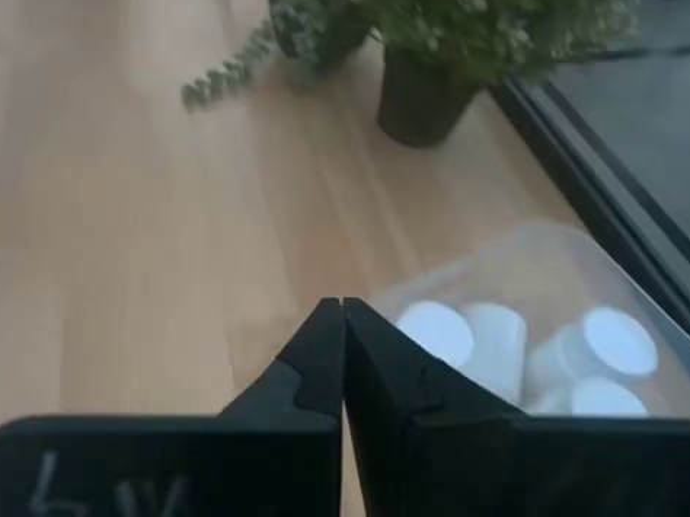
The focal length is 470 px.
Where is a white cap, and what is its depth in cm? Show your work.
Position in the image: (433, 325)
Opposite edges: (408, 309), (472, 352)
Apparent span = sqrt((472 - 408)^2 + (352 - 309)^2) = 77 px
Real span: about 3.5 cm
Depth = focal length * real span / apparent span = 470 * 3.5 / 77 = 21.4 cm
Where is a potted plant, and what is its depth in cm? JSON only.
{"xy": [465, 38], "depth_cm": 26.9}
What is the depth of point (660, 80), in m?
2.10
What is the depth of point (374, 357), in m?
0.08
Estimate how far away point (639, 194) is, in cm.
164.8
